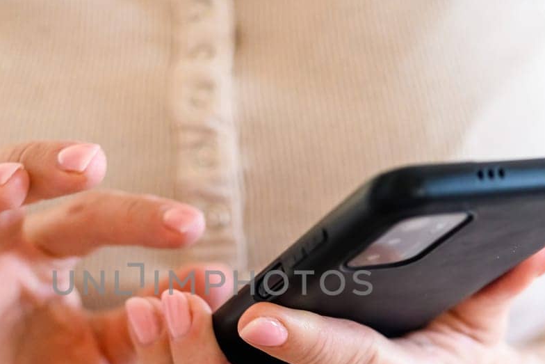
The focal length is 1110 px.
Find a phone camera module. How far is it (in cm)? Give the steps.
Position in the image: (408, 239)
Edges: (348, 265), (467, 214)
Span in pixels = √((467 − 348)² + (265 − 214)²) = 129 px
Physical span ≈ 4.3 cm
Depth = focal length × physical span ÷ span in pixels = 1110 × 4.3 ÷ 129 = 37.0 cm
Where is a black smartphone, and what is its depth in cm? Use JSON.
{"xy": [424, 245], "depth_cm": 37.6}
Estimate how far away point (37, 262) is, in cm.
48.8
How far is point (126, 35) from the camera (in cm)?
54.9
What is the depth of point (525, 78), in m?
0.541
